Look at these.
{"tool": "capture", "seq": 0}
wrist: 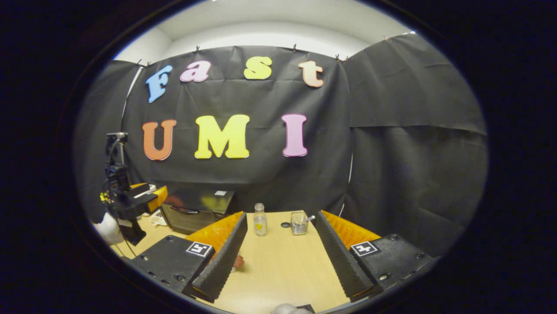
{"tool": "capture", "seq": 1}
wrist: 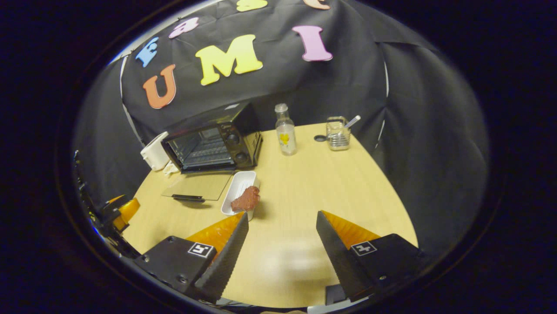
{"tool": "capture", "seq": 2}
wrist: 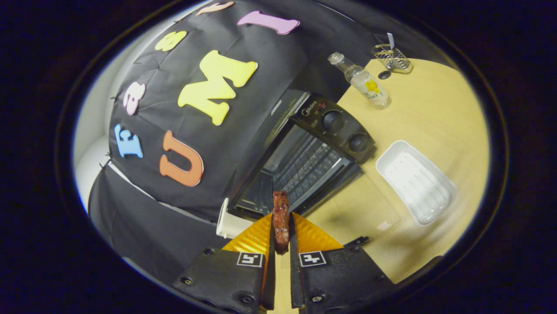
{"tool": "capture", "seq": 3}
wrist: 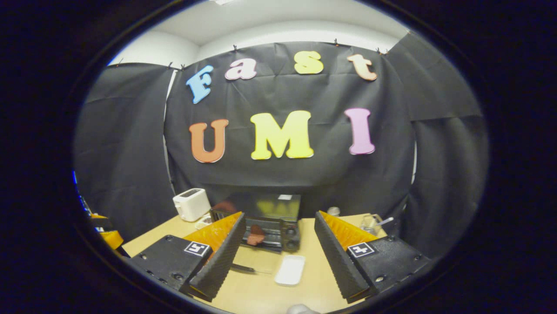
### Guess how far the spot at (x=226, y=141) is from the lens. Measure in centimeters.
80.2 cm

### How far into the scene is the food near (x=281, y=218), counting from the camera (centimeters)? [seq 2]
10.9 cm

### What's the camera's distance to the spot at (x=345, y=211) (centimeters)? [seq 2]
26.4 cm

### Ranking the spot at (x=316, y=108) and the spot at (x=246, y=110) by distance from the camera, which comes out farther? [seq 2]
the spot at (x=246, y=110)

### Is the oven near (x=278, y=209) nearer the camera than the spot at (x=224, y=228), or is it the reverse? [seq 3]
the spot at (x=224, y=228)

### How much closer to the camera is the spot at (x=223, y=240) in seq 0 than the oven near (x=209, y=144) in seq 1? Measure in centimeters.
50.7 cm

